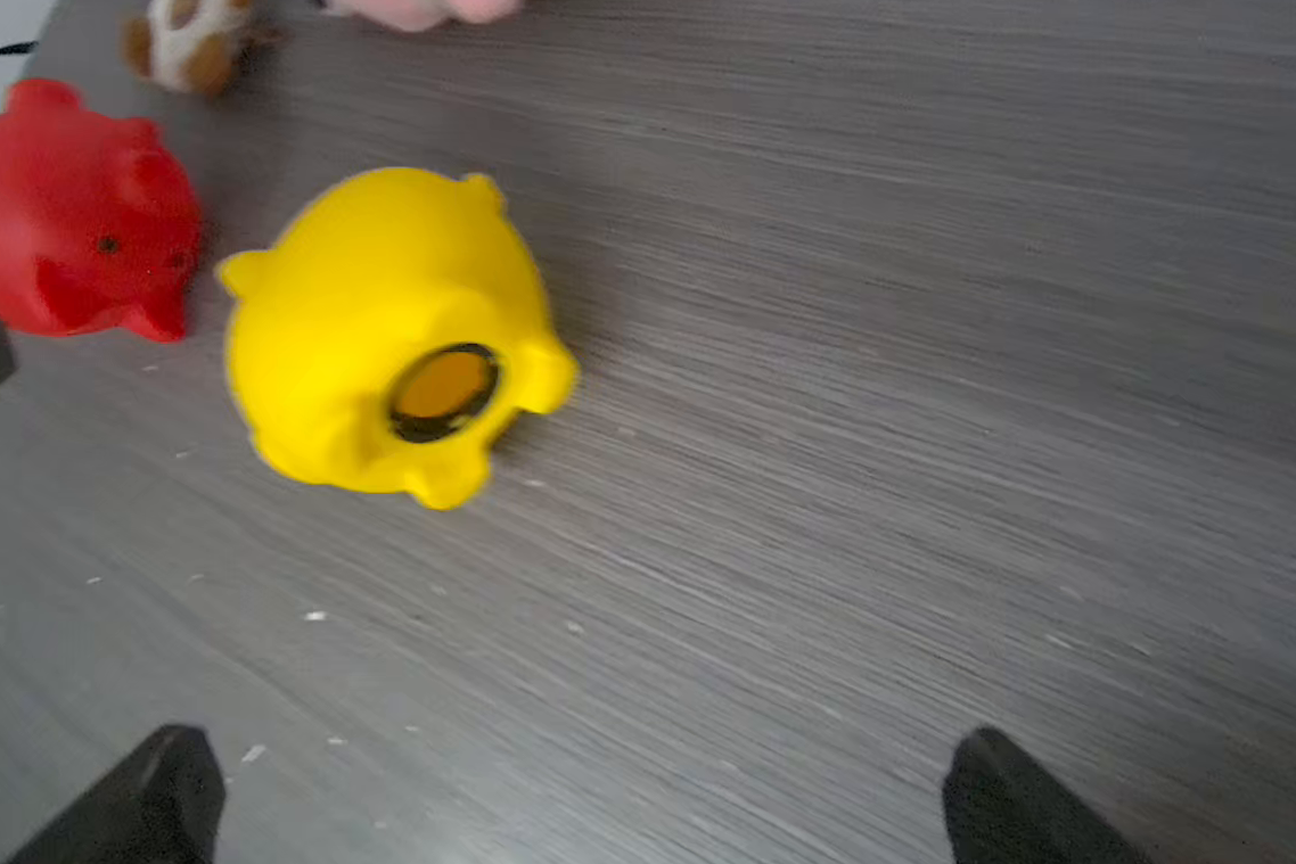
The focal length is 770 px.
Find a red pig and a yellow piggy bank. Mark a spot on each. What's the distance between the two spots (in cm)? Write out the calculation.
Red pig: at (60, 195), depth: about 34.0 cm
Yellow piggy bank: at (394, 346), depth: about 23.6 cm
Difference across the image: about 18.7 cm
Depth difference = 34.0 - 23.6 = 10.4 cm
Total distance = sqrt(difference across the image^2 + depth difference^2) = sqrt(18.7^2 + 10.4^2) = 21.4 cm
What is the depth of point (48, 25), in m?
0.562
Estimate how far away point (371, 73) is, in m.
0.412
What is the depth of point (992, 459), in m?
0.253
